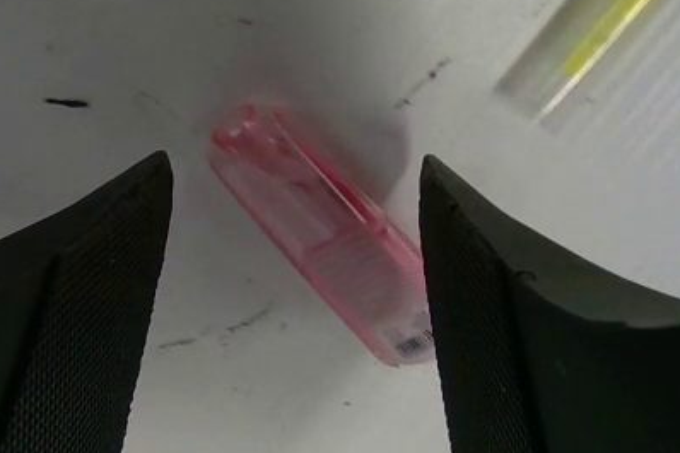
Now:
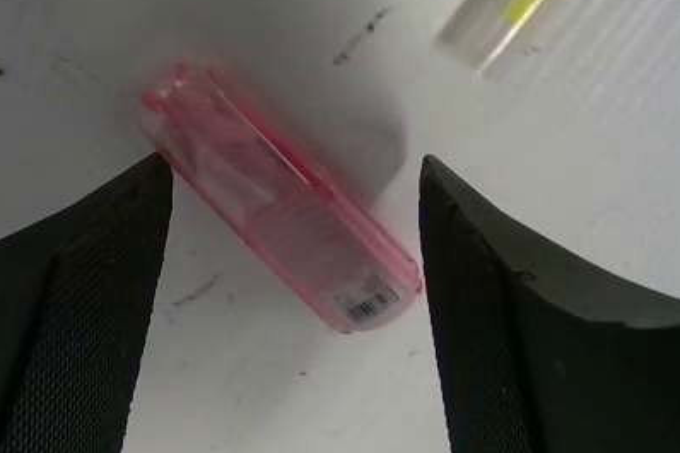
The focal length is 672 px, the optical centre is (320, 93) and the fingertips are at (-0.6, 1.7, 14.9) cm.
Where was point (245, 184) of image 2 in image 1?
[305, 220]
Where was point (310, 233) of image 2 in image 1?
[364, 269]
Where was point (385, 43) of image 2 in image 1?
[445, 90]
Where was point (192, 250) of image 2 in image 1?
[248, 278]
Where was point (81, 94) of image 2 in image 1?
[157, 129]
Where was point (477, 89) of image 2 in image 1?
[532, 137]
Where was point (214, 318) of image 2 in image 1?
[266, 345]
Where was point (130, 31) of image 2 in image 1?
[207, 73]
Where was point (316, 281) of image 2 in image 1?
[368, 315]
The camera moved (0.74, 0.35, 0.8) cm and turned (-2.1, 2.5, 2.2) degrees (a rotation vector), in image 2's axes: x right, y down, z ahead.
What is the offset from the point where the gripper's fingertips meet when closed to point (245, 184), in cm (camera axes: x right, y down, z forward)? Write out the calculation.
In image 1: (305, 220)
Lens distortion: small
With the camera's turn undone = (305, 220) rotated by (2.1, -2.5, -2.2) degrees = (280, 196)
Disparity in x = 280 − 245 = 35 px
Pixels from centre = 280 − 320 = -40 px
Depth = (focal length × move right − pixels from centre × move ahead) / disparity = (672 × 0.74 − (-40) × 0.8) / 35 = (497.28 − (-32)) / 35 = 529.28 / 35 = 15.1 cm
Right of the camera = (x − centre x) × depth / focal length = (245 − 320) × 15.1 / 672 = -1.7 cm
Down from the camera = (y − centre y) × depth / focal length = (184 − 93) × 15.1 / 672 = 2.0 cm
Offset = (right, down, depth) − fingertips = (-1.7, 2.0, 15.1) − (-0.6, 1.7, 14.9) = (-1.1, 0.3, 0.2) cm
Between the fingers? yes
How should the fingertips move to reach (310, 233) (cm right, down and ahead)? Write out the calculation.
In image 1: (364, 269)
Lens distortion: small
With the camera's turn undone = (364, 269) rotated by (2.1, -2.5, -2.2) degrees = (341, 241)
Disparity in x = 341 − 310 = 31 px
Pixels from centre = 341 − 320 = 21 px
Depth = (focal length × move right − pixels from centre × move ahead) / disparity = (672 × 0.74 − 21 × 0.8) / 31 = (497.28 − 16.8) / 31 = 480.48 / 31 = 15.5 cm
Right of the camera = (x − centre x) × depth / focal length = (310 − 320) × 15.5 / 672 = -0.2 cm
Down from the camera = (y − centre y) × depth / focal length = (233 − 93) × 15.5 / 672 = 3.2 cm
Offset = (right, down, depth) − fingertips = (-0.2, 3.2, 15.5) − (-0.6, 1.7, 14.9) = (0.4, 1.5, 0.6) cm
Between the fingers? maybe
